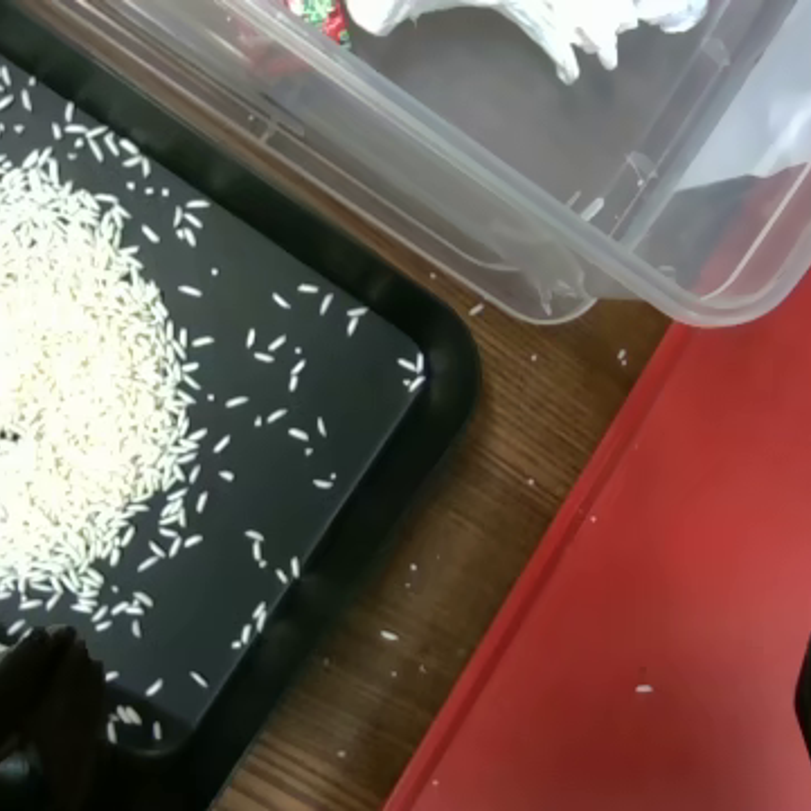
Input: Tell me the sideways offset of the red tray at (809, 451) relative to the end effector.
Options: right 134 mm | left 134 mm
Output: right 134 mm
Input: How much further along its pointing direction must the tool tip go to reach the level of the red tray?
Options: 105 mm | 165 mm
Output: 165 mm
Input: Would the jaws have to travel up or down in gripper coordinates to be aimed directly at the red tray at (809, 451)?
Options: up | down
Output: down
